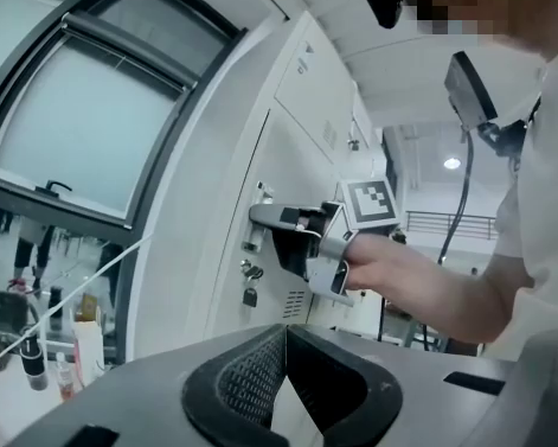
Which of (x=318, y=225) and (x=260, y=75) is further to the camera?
(x=260, y=75)

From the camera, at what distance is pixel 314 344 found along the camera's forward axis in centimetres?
7.9

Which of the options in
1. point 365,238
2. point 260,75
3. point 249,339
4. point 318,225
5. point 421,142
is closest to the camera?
point 249,339

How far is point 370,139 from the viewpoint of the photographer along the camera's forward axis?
0.748 metres

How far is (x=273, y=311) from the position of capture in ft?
1.111

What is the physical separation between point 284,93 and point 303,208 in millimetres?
277

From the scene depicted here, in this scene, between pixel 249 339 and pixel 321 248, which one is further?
pixel 321 248

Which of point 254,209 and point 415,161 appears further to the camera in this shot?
point 415,161

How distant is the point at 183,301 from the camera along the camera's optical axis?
0.233 m

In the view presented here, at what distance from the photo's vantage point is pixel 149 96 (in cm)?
72.1

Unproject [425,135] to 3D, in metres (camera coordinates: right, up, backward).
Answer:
(3.837, 2.383, -3.721)

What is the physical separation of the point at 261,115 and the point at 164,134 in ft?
2.431

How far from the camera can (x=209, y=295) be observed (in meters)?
0.238

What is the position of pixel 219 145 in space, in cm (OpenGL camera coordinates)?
(-10.9, 14.6, -31.2)

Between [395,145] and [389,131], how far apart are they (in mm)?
551

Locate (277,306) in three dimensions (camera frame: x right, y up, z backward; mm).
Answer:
(-3, -173, -349)

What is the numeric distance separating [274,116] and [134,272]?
2.730ft

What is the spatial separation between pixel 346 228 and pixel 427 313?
149 millimetres

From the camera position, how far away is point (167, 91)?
2.561ft

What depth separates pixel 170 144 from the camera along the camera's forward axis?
2.474 ft

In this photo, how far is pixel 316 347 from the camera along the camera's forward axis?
2.93 inches

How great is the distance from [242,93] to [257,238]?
1.055 ft

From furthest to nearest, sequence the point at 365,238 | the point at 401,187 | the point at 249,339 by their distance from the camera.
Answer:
the point at 401,187
the point at 365,238
the point at 249,339
